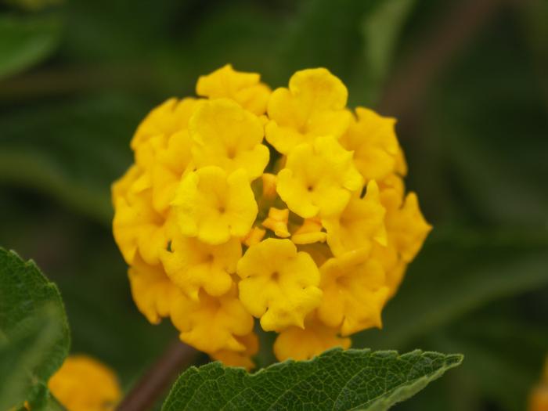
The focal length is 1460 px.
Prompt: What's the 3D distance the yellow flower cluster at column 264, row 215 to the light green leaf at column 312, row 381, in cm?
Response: 2.0 centimetres

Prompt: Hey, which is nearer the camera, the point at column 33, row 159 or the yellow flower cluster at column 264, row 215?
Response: the yellow flower cluster at column 264, row 215

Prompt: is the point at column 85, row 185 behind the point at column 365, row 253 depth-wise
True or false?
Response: true

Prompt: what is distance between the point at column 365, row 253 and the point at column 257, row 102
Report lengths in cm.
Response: 2.2 centimetres

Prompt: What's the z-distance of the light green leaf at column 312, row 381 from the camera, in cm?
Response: 15.3 centimetres

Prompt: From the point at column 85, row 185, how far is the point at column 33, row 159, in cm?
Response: 0.9 centimetres

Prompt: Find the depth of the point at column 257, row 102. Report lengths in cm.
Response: 16.5 centimetres

